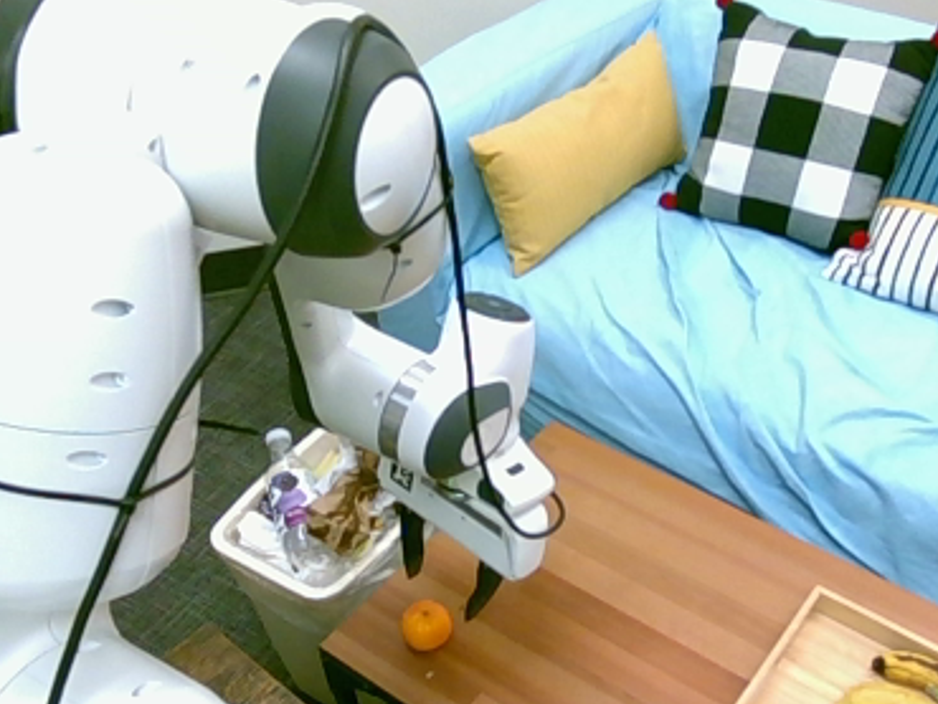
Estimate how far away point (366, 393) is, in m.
0.842
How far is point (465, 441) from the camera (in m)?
0.833
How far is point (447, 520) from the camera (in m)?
1.025
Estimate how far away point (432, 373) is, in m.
0.844
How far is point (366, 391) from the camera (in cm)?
84.2
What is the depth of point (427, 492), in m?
1.028
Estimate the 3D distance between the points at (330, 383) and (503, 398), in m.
0.144
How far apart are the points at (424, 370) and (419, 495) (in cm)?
21.9
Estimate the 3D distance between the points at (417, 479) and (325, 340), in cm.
25.9
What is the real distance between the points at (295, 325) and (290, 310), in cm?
2.0
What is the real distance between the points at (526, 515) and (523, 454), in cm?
6.0
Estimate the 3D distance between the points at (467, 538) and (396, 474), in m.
0.104
